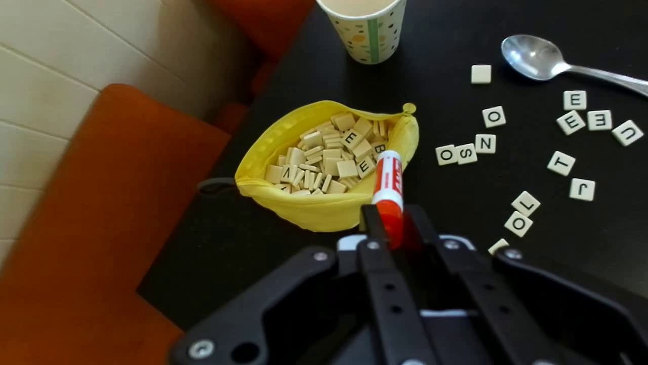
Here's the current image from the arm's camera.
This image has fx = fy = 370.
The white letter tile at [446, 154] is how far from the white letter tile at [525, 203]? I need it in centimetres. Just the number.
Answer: 8.9
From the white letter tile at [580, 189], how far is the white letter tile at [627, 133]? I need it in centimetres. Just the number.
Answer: 6.9
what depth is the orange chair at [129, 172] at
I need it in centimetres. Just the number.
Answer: 55.3
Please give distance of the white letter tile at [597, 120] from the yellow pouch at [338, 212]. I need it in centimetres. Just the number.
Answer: 26.7
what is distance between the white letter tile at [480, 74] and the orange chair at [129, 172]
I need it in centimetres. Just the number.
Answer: 49.2
